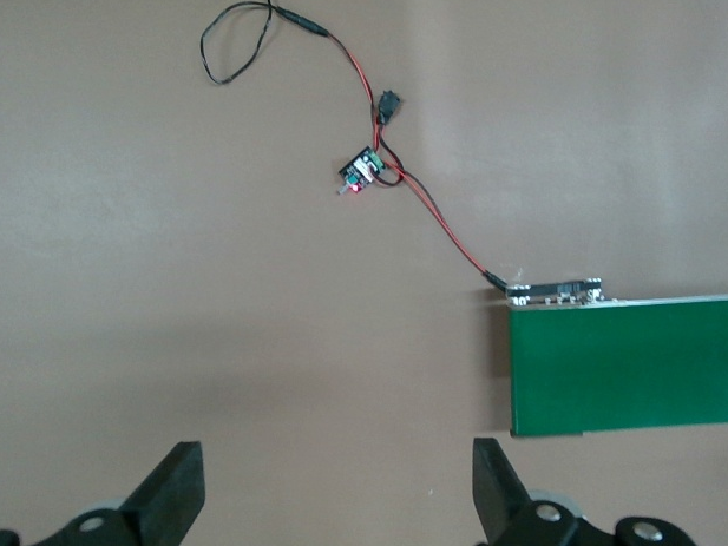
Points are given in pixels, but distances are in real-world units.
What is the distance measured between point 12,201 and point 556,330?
68.3 cm

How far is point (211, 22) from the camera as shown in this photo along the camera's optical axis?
1.834 feet

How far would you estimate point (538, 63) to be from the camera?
1.845 feet

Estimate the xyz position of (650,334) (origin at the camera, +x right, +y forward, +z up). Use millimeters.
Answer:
(330, 517, -71)

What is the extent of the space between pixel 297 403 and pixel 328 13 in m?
0.492

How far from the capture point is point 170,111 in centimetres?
56.8

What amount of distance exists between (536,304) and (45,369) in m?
0.623

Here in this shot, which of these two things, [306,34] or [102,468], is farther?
[102,468]

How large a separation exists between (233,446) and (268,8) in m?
0.556

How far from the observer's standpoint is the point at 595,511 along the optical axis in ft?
1.992

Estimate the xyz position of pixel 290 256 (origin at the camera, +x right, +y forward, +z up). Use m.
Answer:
(-0.093, 0.582, 0.021)

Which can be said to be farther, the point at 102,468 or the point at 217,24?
the point at 102,468

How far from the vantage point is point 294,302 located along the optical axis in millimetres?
587

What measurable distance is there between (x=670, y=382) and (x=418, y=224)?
34.9 centimetres

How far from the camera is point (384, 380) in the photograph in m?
0.595

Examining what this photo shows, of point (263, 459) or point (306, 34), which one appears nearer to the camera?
point (306, 34)

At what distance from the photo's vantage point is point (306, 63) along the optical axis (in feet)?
1.847

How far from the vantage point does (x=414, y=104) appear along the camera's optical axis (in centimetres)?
56.7

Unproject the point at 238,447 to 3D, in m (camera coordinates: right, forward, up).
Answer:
(-0.165, 0.601, -0.231)

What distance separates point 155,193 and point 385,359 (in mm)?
359

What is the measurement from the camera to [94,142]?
57.1 centimetres
